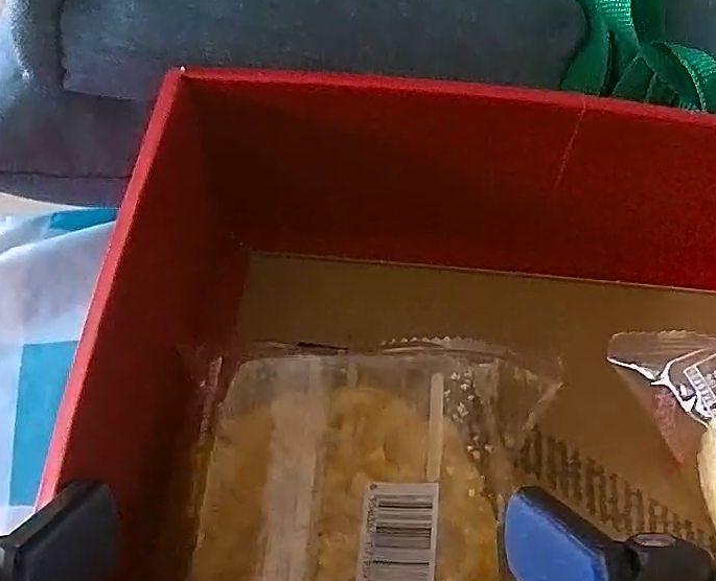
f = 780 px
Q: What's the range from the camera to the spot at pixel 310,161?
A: Roughly 0.225 m
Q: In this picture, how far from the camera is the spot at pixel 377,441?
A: Roughly 0.187 m
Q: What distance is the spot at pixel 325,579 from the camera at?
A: Roughly 0.169 m
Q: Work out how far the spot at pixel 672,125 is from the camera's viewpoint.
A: Roughly 0.203 m
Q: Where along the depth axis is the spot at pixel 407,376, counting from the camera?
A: Roughly 0.195 m
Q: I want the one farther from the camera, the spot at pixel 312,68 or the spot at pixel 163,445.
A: The spot at pixel 312,68
